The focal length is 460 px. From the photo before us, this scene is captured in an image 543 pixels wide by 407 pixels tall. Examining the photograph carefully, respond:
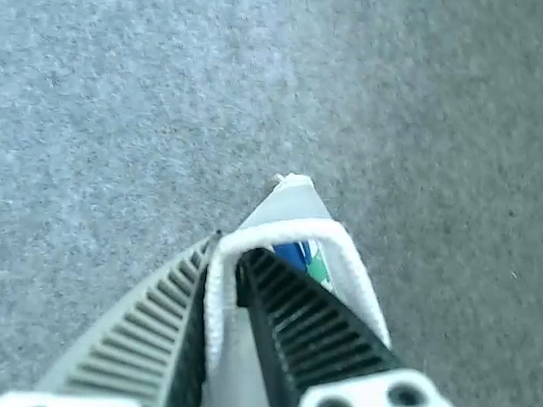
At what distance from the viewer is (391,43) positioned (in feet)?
1.072

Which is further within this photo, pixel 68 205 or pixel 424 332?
pixel 424 332

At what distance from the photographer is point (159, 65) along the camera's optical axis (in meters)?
0.280

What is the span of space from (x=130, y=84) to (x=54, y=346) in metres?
0.152

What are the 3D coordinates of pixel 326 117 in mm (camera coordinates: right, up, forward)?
(36, 57, 305)

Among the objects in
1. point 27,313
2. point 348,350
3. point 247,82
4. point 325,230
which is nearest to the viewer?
point 348,350

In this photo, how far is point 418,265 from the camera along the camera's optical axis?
31.1 cm

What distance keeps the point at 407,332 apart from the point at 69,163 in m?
0.233

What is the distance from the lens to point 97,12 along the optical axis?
0.897ft

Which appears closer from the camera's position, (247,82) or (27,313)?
(27,313)

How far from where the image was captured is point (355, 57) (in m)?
0.317

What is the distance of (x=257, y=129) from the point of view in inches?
11.47

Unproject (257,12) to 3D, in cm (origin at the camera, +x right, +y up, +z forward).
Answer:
(-0.9, 12.5, 30.1)

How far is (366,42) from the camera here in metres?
0.321

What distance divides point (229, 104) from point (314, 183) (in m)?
0.074

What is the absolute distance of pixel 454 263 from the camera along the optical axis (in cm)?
31.9

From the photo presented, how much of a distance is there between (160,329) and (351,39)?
27.7cm

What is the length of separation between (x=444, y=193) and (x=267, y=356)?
26.8 centimetres

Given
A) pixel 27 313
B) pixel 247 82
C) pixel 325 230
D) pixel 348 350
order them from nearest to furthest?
pixel 348 350 < pixel 325 230 < pixel 27 313 < pixel 247 82

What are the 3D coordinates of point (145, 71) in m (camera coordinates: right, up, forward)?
(-0.076, 0.079, 0.277)

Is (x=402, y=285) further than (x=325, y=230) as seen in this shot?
Yes

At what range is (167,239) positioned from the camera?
0.879 ft

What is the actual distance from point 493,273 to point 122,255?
25.0 cm
